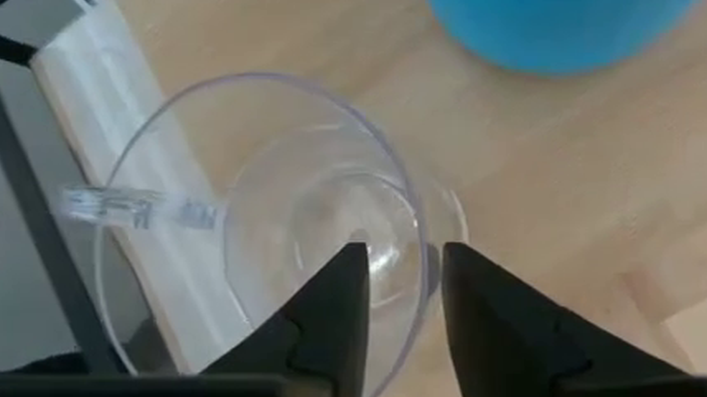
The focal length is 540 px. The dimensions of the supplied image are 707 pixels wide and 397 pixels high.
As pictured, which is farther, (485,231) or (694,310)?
(694,310)

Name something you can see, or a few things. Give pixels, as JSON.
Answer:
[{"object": "small clear glass cup", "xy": [271, 228]}]

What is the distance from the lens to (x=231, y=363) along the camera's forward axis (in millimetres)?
62

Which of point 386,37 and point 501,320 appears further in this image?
point 386,37

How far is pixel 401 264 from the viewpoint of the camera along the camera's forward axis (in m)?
0.178

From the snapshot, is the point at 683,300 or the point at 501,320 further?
the point at 683,300

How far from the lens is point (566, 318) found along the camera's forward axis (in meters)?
0.073

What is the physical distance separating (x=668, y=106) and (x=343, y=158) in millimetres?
103

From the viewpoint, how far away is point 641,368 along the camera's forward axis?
0.061 m

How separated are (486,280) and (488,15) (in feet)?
0.215

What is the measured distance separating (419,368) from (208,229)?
0.296 feet

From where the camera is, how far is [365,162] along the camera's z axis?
18.4 centimetres

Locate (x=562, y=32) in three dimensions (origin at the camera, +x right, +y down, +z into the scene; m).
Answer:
(0.048, -0.038, 0.120)

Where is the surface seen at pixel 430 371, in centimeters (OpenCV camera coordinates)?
(2.5, 5.6, 17.6)

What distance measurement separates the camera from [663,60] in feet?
0.514

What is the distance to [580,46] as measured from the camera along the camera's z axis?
0.131 m

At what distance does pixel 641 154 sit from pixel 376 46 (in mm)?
93

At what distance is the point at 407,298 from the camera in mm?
176
